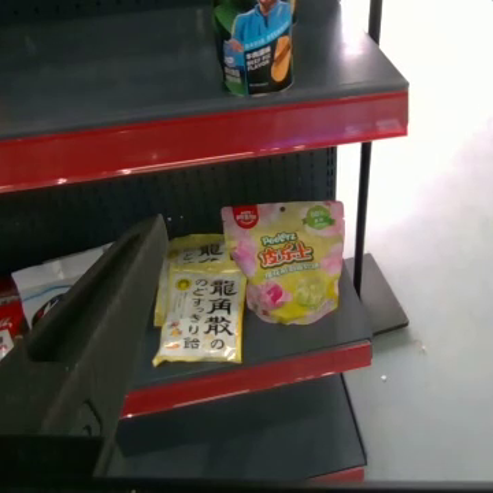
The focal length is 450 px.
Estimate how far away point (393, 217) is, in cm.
179.7
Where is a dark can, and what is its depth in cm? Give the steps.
Position in the image: (254, 21)
Endpoints: (217, 47), (292, 47)
Apparent span = 292 - 217 = 75 px
Actual span: about 6.3 cm
Depth = focal length * actual span / apparent span = 450 * 6.3 / 75 = 37.8 cm
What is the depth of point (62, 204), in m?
0.768
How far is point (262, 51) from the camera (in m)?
0.368
